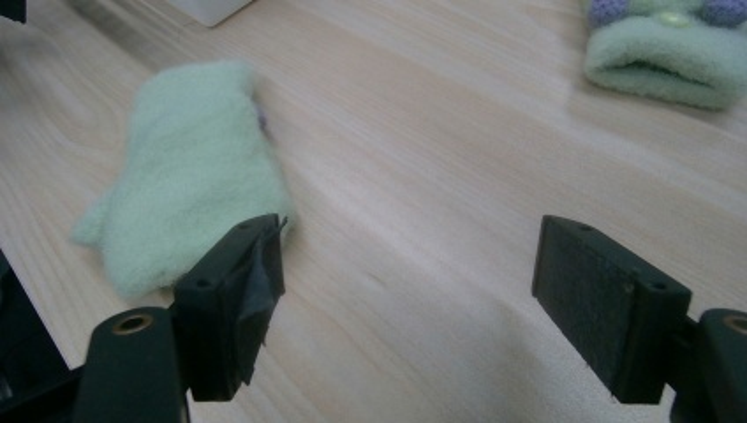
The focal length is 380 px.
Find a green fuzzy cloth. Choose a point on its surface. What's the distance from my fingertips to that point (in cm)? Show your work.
Where the fingertips would meet: pixel (403, 233), depth ~ 11.2 cm
Green fuzzy cloth: pixel (201, 178), depth ~ 13.7 cm
Forward = object depth - fingertip depth = 13.7 - 11.2 = 2.5 cm
Right of the fingertips ~ -7.0 cm
Down from the fingertips ~ -1.8 cm
Total distance = sqrt(forward**2 + right**2 + down**2) = sqrt(2.5**2 + (-7.0)**2 + (-1.8)**2) = 7.6 cm
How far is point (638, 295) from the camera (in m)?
0.06
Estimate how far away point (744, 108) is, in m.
0.15
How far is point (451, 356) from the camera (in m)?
0.12
